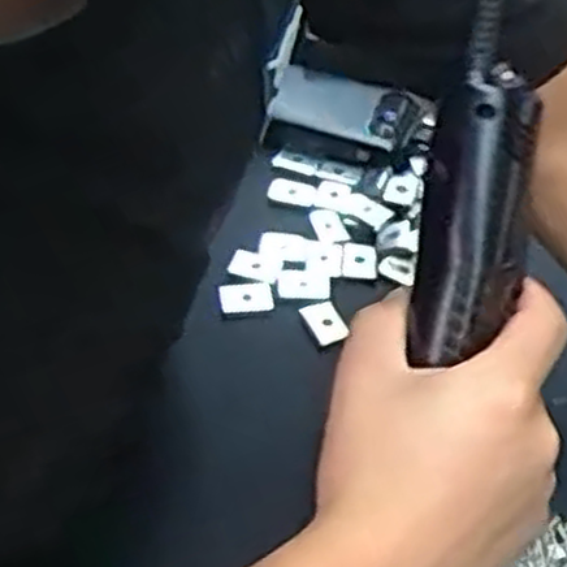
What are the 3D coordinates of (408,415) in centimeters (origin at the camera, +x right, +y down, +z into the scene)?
(4.4, 4.6, 35.0)

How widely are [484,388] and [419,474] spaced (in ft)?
0.12

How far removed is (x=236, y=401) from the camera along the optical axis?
20.76 inches

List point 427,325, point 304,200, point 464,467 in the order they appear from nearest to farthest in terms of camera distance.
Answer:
point 464,467 → point 427,325 → point 304,200

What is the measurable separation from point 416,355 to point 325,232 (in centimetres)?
23.8

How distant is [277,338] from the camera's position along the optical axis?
0.55 m

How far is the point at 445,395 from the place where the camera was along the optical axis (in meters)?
0.35

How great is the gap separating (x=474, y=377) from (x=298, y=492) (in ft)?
0.58

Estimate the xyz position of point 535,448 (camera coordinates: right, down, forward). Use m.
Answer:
(0.087, 0.057, 0.343)

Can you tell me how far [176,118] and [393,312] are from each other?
12.4cm

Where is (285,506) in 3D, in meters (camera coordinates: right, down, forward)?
(0.001, 0.110, 0.495)

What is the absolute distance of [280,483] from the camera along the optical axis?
50.3 centimetres

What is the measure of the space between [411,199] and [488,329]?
0.28 meters

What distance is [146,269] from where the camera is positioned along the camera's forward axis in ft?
1.05

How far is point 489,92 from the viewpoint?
13.71 inches

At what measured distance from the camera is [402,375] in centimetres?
36.1

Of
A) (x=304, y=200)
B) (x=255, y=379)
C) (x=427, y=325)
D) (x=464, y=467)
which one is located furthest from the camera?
(x=304, y=200)

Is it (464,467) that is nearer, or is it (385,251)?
(464,467)

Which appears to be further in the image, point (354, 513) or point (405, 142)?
point (405, 142)

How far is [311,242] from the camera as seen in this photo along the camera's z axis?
593 millimetres

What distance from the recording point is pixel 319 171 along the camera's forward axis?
2.110 ft

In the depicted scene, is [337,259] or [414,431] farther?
[337,259]

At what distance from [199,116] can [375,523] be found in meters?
0.14
